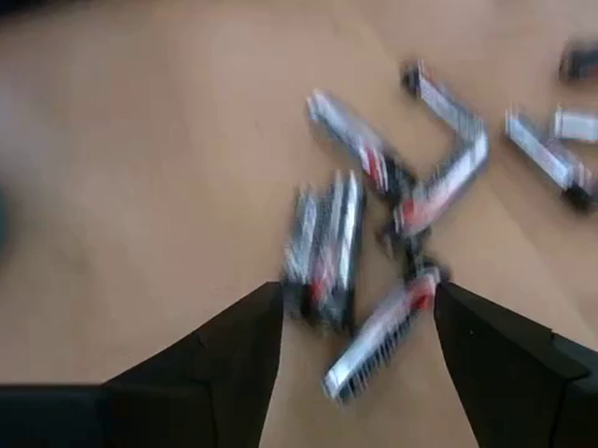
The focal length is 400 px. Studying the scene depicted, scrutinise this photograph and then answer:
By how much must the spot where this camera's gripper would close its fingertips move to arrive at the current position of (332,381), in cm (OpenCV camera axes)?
(-1.0, 2.4, 0.3)

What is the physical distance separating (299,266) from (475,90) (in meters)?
0.100

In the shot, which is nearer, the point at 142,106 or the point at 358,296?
the point at 358,296

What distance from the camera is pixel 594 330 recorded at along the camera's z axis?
108 millimetres

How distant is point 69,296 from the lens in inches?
5.56

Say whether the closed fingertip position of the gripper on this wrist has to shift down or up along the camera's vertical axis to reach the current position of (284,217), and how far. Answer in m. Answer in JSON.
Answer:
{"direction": "up", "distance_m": 0.023}

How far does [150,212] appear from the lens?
0.151 metres

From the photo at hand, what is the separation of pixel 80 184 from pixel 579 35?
0.212 m

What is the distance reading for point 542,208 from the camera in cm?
12.7

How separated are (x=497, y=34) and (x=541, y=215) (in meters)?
0.089

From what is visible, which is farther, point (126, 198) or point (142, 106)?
point (142, 106)

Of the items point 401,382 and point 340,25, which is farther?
point 340,25

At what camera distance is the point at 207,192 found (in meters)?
0.152

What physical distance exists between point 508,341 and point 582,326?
60 mm

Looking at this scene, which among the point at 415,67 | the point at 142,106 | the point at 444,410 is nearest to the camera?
the point at 444,410

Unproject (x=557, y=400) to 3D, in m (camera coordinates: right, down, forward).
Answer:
(0.039, 0.027, 0.057)

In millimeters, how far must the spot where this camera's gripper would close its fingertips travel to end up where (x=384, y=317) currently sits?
12

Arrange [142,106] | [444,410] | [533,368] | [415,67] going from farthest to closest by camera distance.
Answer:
[142,106], [415,67], [444,410], [533,368]

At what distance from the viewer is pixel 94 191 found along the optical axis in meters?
0.160

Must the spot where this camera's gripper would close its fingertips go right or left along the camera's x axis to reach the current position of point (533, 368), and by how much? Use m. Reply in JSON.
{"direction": "right", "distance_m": 0.019}

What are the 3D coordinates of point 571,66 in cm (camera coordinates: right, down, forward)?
(10.5, -6.1, 14.7)

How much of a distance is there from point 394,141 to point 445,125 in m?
0.020

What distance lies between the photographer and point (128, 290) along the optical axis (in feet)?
0.454

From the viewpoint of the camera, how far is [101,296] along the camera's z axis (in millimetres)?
139

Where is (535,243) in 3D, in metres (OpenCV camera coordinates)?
(0.076, 0.006, 0.123)

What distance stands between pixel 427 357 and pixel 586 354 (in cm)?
5.4

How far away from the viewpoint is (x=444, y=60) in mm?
164
